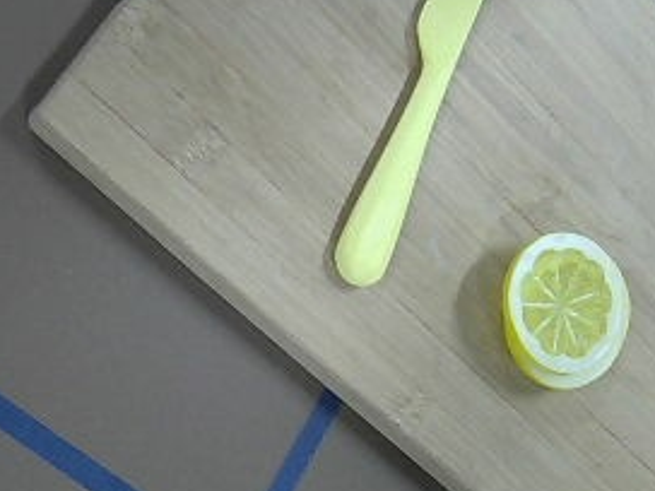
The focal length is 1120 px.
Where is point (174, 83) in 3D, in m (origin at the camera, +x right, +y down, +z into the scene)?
(-0.056, -0.059, 0.413)

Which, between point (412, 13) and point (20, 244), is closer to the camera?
point (20, 244)

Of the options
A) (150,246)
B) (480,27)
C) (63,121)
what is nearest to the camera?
(63,121)

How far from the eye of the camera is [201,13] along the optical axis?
42.1 centimetres

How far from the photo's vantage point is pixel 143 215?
0.41 meters

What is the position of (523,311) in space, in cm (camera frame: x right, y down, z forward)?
(7.8, 2.7, 46.0)

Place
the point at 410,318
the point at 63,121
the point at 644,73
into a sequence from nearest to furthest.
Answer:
1. the point at 63,121
2. the point at 410,318
3. the point at 644,73

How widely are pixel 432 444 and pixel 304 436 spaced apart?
0.172 feet

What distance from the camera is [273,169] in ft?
1.41

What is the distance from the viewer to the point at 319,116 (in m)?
0.44

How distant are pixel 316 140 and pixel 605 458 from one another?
0.632ft

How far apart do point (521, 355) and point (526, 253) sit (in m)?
0.04

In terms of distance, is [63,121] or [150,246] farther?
[150,246]

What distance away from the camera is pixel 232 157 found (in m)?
0.42

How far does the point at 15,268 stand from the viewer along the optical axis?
0.39 meters

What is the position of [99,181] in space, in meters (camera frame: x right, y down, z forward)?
(-0.082, -0.023, 0.401)

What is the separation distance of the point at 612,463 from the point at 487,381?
0.08 meters

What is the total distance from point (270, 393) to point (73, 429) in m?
0.08

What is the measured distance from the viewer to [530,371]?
0.47m

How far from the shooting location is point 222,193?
418 mm

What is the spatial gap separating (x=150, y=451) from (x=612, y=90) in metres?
0.26

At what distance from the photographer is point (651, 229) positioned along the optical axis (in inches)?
20.66

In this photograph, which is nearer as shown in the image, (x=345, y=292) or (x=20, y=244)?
(x=20, y=244)
